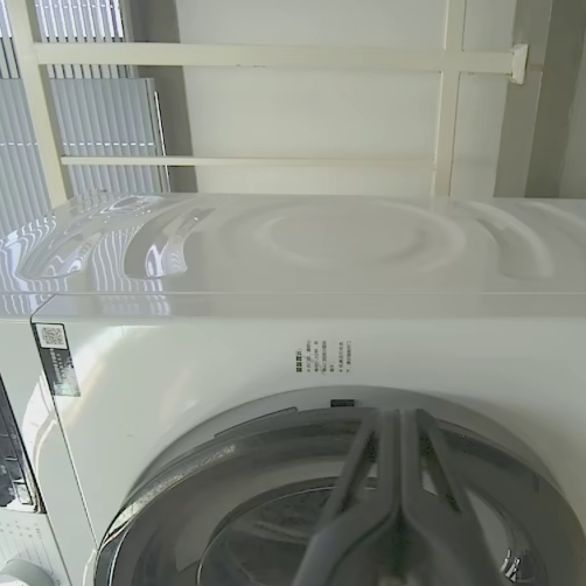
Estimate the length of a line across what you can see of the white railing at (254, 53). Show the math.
True span ≈ 86.3 cm
Edges: (18, 59), (526, 48)
Apparent span = √((526 − 18)² + (59 − 48)²) = 508 px
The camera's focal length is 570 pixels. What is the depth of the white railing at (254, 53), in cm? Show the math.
Depth = focal length × true span / apparent span = 570 × 86.3 / 508 = 96.8 cm
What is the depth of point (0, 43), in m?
1.034
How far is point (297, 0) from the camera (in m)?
1.023
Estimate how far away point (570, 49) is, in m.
1.027
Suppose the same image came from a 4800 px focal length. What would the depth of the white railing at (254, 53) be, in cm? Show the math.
Depth = focal length × true span / apparent span = 4800 × 86.3 / 508 = 815.4 cm
